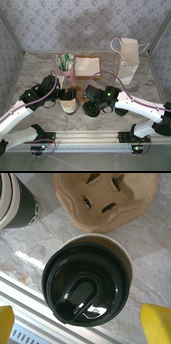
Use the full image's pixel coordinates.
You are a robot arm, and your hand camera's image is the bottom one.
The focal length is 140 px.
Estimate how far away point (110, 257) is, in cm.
13.1
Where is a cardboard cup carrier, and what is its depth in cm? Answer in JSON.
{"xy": [106, 198], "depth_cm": 19.6}
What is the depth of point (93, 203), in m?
0.199
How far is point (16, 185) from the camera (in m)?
0.150
